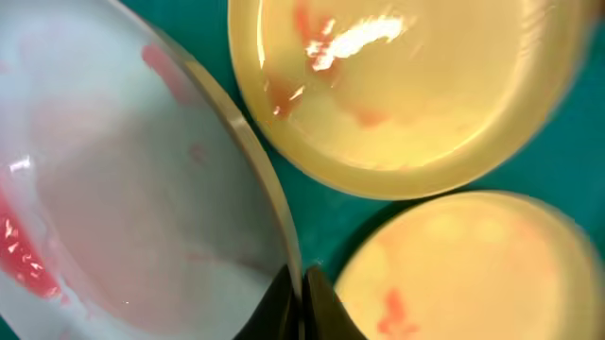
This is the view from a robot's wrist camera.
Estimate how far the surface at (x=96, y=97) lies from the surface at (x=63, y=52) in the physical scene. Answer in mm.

20mm

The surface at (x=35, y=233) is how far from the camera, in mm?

138mm

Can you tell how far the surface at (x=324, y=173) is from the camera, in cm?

17.9cm

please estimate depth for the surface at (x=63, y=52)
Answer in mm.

108mm

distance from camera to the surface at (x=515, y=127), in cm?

17.7cm

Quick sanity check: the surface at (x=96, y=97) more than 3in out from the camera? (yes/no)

Yes

